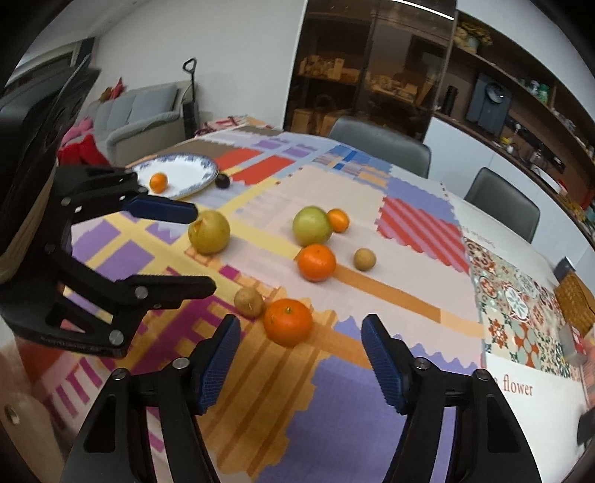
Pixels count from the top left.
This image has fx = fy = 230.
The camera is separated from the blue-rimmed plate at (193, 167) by 401 millimeters.
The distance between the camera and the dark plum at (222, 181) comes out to 351 millimeters.
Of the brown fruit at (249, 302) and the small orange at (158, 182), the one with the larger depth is the small orange.
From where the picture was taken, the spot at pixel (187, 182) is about 355 millimeters away.
